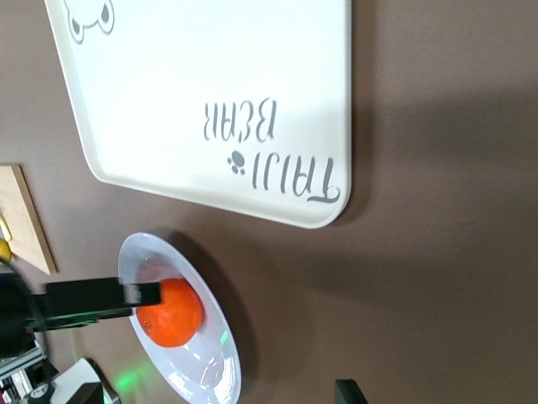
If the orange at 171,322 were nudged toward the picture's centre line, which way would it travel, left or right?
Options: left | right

right

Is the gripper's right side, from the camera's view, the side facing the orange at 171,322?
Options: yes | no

no

